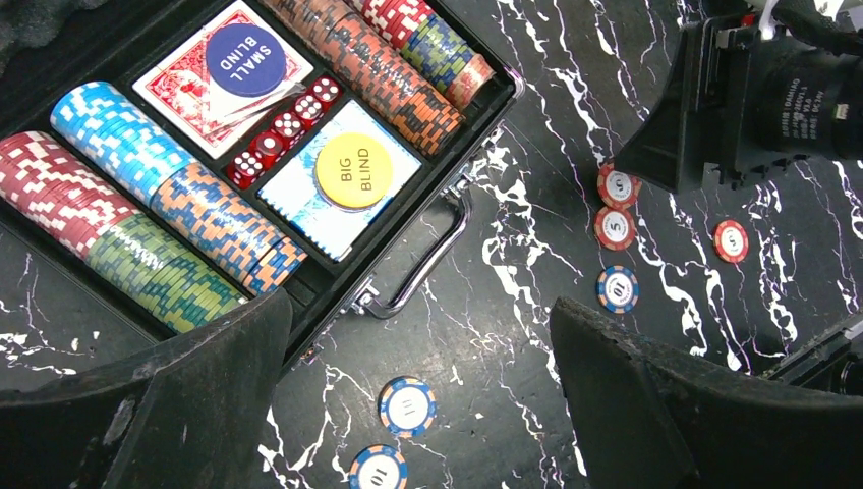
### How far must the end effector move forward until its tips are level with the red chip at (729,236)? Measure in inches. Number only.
7.4

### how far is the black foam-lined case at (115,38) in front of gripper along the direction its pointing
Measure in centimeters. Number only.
17.1

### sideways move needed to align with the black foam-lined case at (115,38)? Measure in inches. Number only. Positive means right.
-6.9

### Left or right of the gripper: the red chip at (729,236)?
right

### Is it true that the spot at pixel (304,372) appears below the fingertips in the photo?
yes

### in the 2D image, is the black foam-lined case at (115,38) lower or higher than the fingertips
higher

